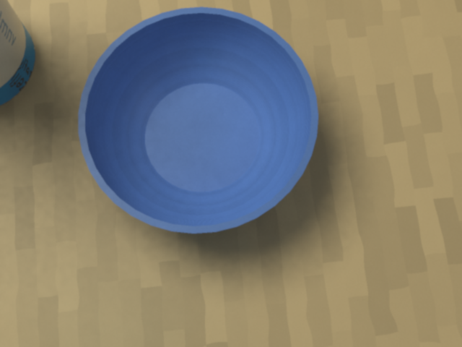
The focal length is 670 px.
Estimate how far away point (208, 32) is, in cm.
30.9
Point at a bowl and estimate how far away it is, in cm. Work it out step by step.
Position in the image: (198, 120)
Opposite edges: (78, 120), (317, 120)
Size in pixels = 317 - 78 = 239 px
Actual size ~ 10.2 cm
Depth = focal length * actual size / size in pixels = 670 * 10.2 / 239 = 28.6 cm
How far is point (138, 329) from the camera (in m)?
0.29
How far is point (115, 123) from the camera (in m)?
0.31
